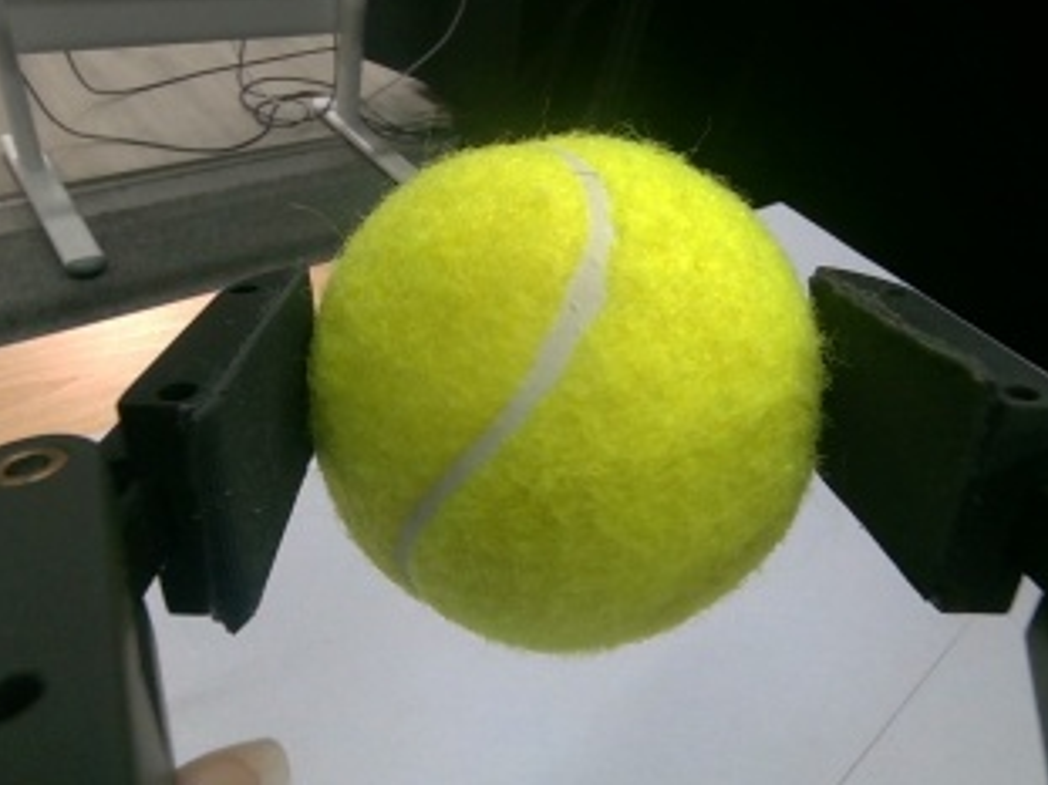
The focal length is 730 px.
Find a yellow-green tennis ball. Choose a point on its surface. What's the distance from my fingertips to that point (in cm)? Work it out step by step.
Where the fingertips would meet: pixel (544, 349), depth ≈ 10.8 cm
Yellow-green tennis ball: pixel (564, 365), depth ≈ 6.9 cm
Forward = object depth - fingertip depth = 6.9 - 10.8 = -3.9 cm
Right of the fingertips ≈ 0.0 cm
Down from the fingertips ≈ 0.3 cm
Total distance = √(forward² + right² + down²) = √((-3.9)² + 0.0² + 0.3²) = 3.9 cm
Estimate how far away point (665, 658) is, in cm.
30.4
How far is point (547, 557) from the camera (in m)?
0.074
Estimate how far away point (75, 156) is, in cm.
167.9
